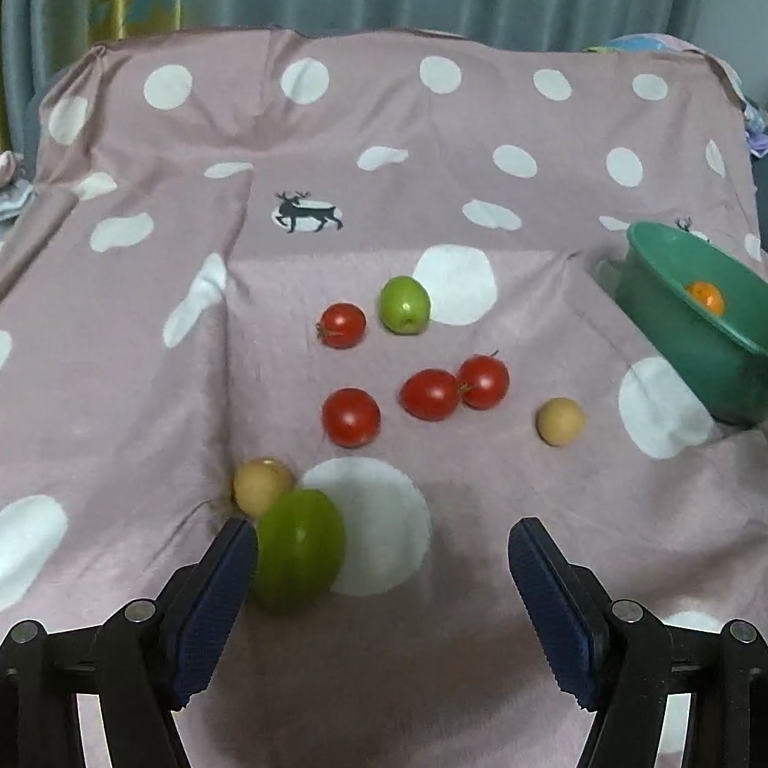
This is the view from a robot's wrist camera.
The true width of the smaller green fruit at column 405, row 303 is 3 centimetres.
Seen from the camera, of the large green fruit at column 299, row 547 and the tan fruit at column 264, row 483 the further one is the tan fruit.
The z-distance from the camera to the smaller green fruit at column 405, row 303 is 27 centimetres.
